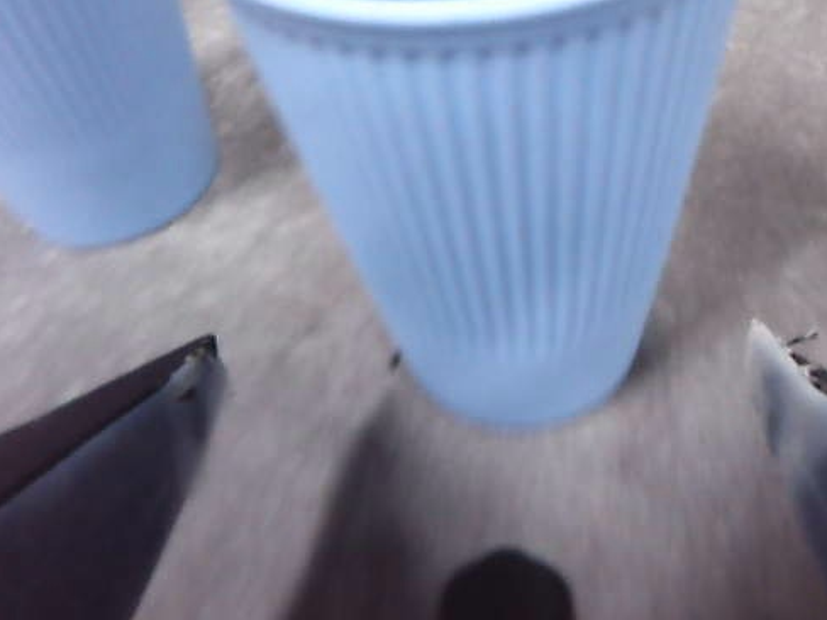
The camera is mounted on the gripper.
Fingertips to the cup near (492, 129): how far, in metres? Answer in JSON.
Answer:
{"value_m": 0.055}
